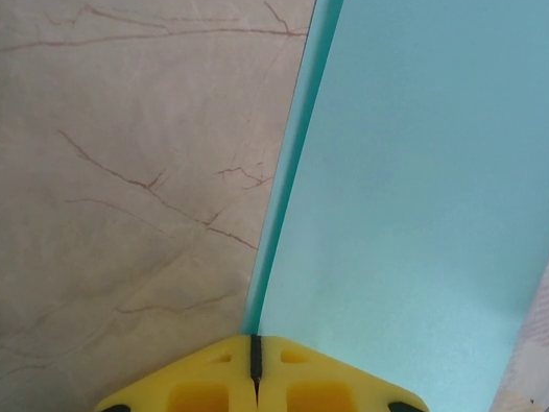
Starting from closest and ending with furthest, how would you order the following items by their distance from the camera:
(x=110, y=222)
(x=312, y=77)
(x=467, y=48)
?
(x=110, y=222)
(x=312, y=77)
(x=467, y=48)

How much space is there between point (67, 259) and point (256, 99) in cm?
4.3

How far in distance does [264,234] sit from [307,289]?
2.1 cm

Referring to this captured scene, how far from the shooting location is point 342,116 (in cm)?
9.2

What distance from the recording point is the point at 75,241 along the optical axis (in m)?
0.061

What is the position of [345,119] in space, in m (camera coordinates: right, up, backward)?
(0.016, 0.019, -0.093)

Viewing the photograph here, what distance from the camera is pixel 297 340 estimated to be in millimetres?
102

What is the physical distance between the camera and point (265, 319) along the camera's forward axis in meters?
0.094

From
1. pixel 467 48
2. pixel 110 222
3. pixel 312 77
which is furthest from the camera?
pixel 467 48

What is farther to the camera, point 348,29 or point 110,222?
point 348,29

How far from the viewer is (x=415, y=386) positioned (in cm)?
13.5

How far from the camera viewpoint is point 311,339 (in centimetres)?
10.5

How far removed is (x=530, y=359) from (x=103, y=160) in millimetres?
361

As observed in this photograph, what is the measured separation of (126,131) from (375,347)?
0.095m

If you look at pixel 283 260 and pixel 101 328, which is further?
pixel 283 260

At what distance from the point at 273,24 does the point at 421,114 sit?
48mm

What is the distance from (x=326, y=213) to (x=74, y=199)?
56 millimetres

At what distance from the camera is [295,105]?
0.084 meters

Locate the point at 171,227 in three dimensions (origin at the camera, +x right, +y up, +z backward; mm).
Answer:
(-18, -4, -72)

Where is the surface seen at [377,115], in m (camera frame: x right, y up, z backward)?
(0.024, 0.021, -0.097)

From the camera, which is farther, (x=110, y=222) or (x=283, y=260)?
(x=283, y=260)

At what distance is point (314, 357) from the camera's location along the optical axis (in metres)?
0.079

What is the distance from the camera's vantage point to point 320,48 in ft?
0.277
